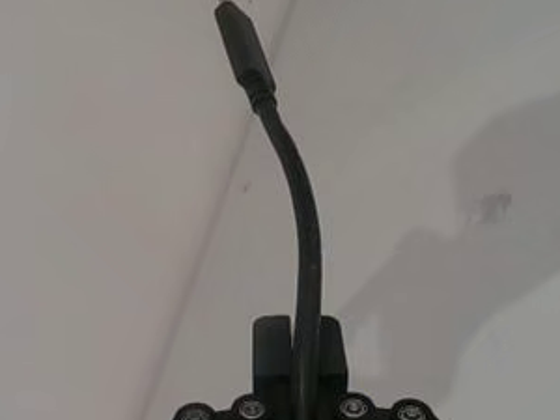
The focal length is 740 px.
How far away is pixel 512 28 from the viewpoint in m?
0.53

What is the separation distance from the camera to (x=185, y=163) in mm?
700

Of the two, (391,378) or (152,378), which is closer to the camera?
(391,378)

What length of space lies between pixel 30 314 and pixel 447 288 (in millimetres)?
321

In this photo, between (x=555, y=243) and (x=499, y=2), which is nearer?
(x=555, y=243)

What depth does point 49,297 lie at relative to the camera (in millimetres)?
567

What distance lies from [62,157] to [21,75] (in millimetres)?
74

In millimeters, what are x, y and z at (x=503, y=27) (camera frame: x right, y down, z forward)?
(158, -129, 539)

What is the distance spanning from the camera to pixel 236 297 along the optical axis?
0.56 m

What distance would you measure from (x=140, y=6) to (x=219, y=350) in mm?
365

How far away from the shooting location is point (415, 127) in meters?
0.54

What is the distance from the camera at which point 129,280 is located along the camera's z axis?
62.2 centimetres

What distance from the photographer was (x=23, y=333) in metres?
0.54

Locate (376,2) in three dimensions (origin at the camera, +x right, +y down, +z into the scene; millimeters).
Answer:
(90, -193, 716)

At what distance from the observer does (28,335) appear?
1.776ft

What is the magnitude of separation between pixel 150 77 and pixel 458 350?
0.46 metres

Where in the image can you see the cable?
(305, 238)

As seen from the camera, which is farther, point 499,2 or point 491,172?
point 499,2
